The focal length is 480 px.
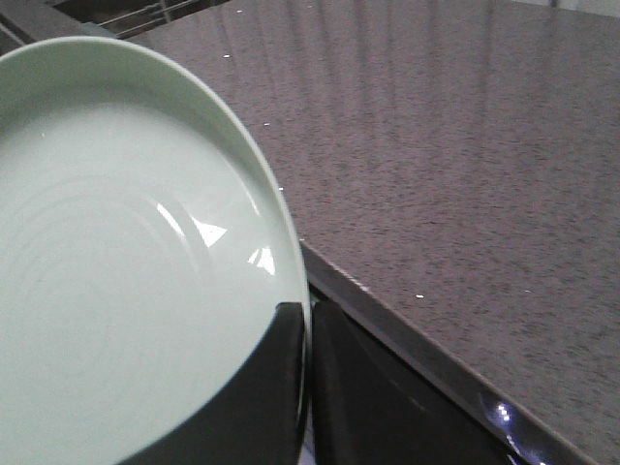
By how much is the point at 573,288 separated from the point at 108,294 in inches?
12.68

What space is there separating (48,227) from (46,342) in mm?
37

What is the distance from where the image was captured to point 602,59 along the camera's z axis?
604 mm

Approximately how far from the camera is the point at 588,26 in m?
0.684

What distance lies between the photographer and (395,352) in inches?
14.16

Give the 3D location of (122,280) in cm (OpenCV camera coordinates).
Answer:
(-5.6, 1.9, 14.4)

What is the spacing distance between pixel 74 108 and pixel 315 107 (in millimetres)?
367

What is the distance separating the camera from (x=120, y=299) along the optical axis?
143mm

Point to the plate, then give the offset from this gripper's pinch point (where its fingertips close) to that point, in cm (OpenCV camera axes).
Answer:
(117, 263), offset (-5.5, -1.7, 1.7)

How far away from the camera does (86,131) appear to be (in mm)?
165

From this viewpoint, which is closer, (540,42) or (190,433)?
(190,433)

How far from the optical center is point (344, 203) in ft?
1.510

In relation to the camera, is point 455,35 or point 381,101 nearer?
point 381,101

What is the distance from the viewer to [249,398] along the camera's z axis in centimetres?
7.5

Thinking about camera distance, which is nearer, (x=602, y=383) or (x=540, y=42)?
(x=602, y=383)

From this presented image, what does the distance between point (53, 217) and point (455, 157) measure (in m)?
0.410

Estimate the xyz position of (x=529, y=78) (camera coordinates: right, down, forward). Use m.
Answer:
(0.271, -0.170, 0.592)

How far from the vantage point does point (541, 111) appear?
0.531 meters
